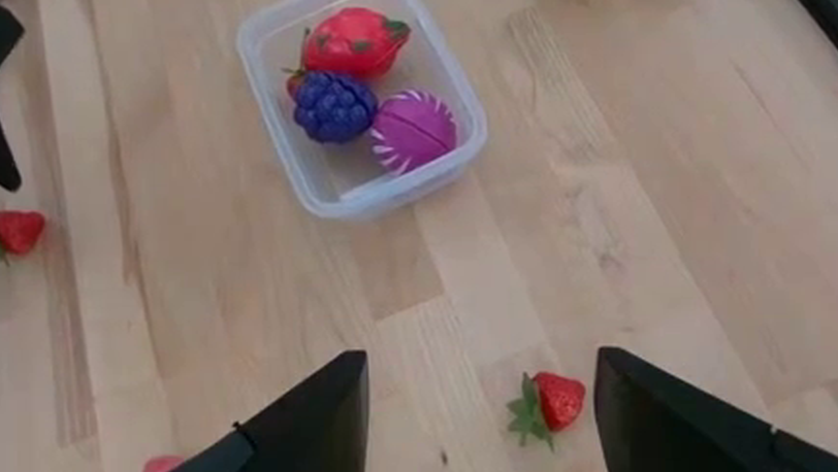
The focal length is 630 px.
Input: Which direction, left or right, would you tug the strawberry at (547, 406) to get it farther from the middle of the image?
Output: right
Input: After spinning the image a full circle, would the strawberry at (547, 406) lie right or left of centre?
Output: right
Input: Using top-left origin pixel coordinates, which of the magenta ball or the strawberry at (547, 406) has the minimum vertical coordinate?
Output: the magenta ball
